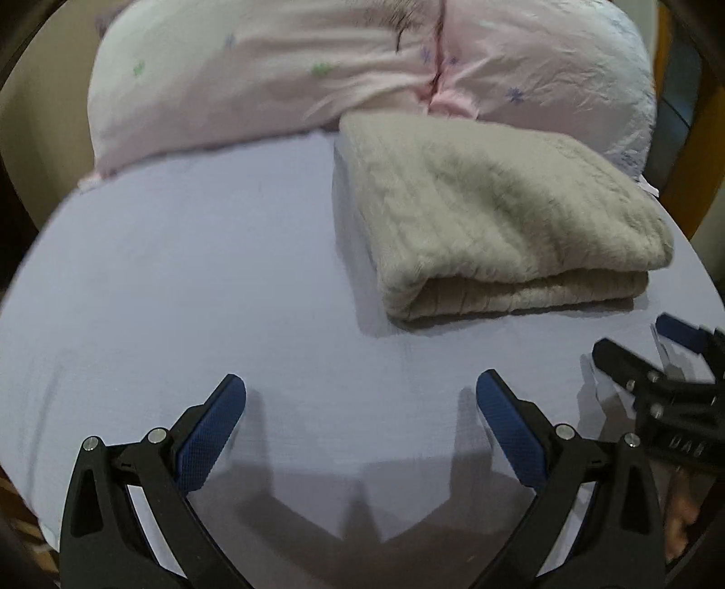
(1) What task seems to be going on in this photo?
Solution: A piece of cloth seems to be being folded.
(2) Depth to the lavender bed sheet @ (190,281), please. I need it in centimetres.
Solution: About 15.2 cm from the camera.
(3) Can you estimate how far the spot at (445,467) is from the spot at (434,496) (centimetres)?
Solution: ~1.4 cm
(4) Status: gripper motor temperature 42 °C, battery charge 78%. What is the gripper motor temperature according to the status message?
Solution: The gripper motor temperature is 42 °C.
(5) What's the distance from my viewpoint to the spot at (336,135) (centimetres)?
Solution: Around 25.8 cm.
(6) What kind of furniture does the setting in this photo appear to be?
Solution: It appears to be a bed with a pale, smooth sheet on it.
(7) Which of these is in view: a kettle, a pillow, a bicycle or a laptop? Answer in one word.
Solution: Pillow
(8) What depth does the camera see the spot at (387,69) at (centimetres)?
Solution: The camera is 23.8 cm from the spot at (387,69).
